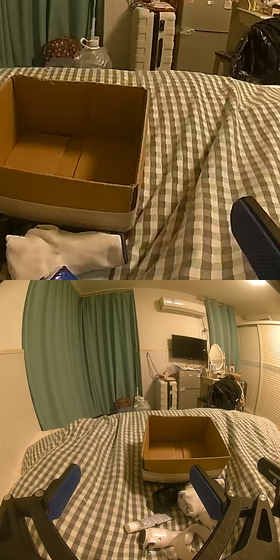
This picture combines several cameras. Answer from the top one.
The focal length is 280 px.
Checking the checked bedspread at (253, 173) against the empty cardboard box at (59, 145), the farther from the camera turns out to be the empty cardboard box.
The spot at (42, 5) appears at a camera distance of 210.4 cm.
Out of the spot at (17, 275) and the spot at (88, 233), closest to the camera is the spot at (17, 275).
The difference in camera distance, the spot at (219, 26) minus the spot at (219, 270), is 176.0 cm.
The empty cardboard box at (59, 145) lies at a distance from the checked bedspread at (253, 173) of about 30.4 cm.
